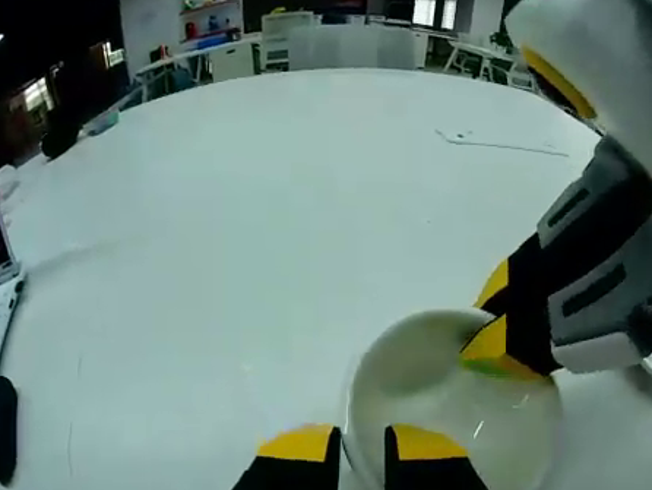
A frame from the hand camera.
Which would the camera see as farther away: the point at (521, 122) or the point at (431, 63)? The point at (431, 63)
Which would the camera see as farther away: the point at (315, 465) or the point at (478, 359)? The point at (478, 359)
Which would the camera see as farther away: the point at (225, 473) or the point at (217, 97)? The point at (217, 97)
If I'm looking through this camera, how far away is the point at (355, 385)? 11.3 cm
